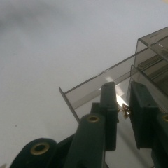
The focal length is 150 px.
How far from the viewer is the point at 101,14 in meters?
0.363

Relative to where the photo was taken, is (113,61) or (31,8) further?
(31,8)

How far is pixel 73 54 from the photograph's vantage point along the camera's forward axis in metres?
0.287

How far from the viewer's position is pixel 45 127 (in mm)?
207

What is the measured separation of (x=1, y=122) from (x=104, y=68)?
0.551 feet

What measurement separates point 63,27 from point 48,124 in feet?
0.723

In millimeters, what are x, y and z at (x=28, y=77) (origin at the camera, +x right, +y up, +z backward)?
(-89, 11, -265)

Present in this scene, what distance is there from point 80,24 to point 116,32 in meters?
0.084

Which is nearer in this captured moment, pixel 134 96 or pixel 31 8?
pixel 134 96

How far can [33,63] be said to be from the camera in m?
0.283

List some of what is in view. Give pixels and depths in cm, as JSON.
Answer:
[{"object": "pulled-out drawer", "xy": [97, 89], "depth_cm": 23.4}]

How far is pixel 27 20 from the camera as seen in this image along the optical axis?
0.371 metres

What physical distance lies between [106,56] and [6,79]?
17.0 cm

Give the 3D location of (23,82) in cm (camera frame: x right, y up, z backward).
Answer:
(-9.4, 0.2, -25.8)

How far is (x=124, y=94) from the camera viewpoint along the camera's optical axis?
22.2 centimetres

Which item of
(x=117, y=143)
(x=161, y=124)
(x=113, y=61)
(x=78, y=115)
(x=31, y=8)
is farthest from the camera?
(x=31, y=8)

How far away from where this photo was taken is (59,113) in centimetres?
21.7

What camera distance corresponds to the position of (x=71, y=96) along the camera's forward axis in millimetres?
231
